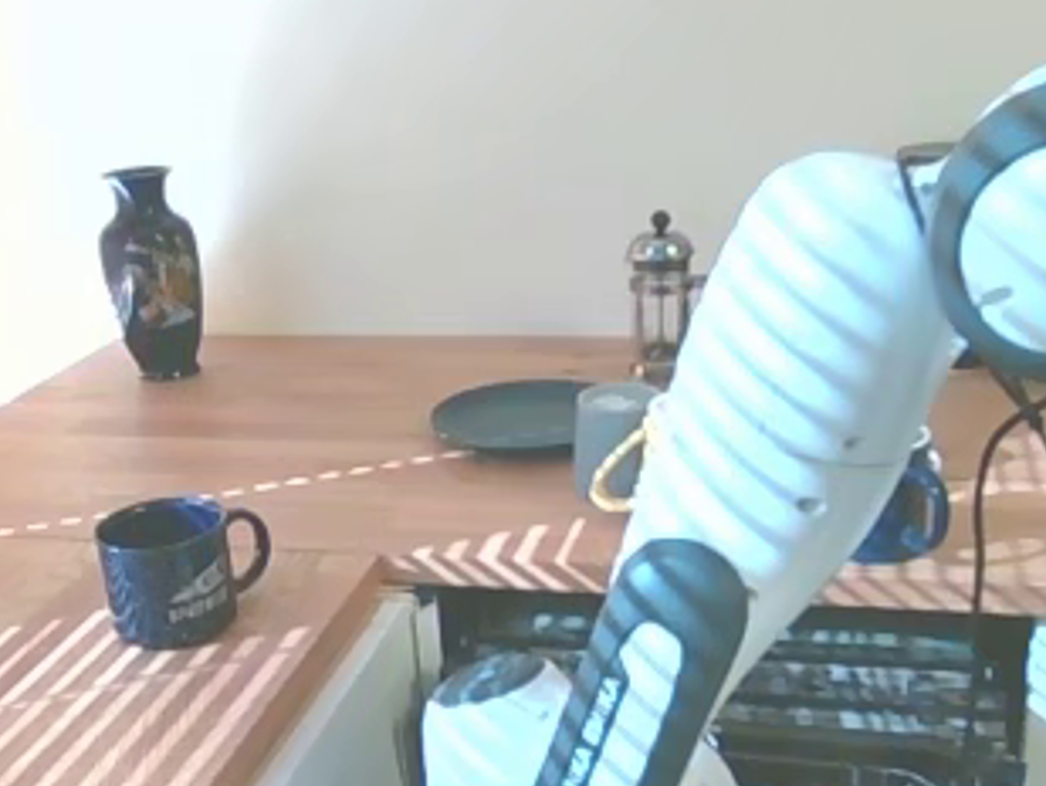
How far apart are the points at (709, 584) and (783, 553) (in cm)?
3.6
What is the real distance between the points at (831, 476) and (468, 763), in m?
0.266
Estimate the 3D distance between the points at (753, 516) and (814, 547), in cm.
3.1
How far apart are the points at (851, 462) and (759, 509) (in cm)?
4.5
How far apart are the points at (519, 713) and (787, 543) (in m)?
0.204
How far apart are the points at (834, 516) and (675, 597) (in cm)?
8.0
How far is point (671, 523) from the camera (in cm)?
61.4
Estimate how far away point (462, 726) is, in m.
0.741
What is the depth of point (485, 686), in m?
0.752
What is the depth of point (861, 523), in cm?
61.3
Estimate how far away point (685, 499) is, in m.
0.613
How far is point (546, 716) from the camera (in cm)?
73.9
